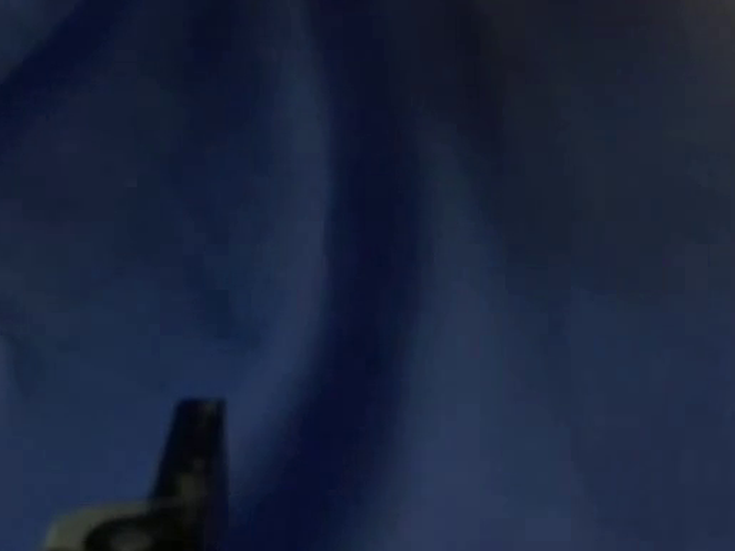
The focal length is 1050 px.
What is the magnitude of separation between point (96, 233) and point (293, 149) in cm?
3.9

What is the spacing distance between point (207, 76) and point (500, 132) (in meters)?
0.05

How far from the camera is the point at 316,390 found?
199 millimetres

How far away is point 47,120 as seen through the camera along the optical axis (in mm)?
184

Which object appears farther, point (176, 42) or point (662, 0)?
point (662, 0)

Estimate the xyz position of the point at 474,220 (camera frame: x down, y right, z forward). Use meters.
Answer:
(-0.010, 0.019, 0.192)

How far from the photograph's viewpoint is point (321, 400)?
7.84 inches

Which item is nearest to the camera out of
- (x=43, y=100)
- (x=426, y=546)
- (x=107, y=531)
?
(x=107, y=531)

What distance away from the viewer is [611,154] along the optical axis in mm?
203

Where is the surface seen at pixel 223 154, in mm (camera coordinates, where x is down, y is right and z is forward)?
(-22, -26, 188)

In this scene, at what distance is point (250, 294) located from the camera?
194mm

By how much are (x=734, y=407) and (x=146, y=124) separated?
0.13 metres

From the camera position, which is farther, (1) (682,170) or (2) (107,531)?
(1) (682,170)

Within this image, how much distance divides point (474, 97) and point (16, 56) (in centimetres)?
8.3

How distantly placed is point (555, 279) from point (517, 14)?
0.05m

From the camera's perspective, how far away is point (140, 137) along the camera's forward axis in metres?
0.19

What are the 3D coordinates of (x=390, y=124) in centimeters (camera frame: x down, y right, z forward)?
(-2.7, 0.4, 18.7)

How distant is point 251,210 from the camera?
0.626 feet

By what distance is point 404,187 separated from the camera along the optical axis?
0.622 feet

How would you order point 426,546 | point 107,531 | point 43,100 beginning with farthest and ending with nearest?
1. point 426,546
2. point 43,100
3. point 107,531

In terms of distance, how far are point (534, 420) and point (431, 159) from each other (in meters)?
0.06

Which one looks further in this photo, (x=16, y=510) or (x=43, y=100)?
(x=16, y=510)

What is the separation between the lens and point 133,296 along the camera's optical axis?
191mm
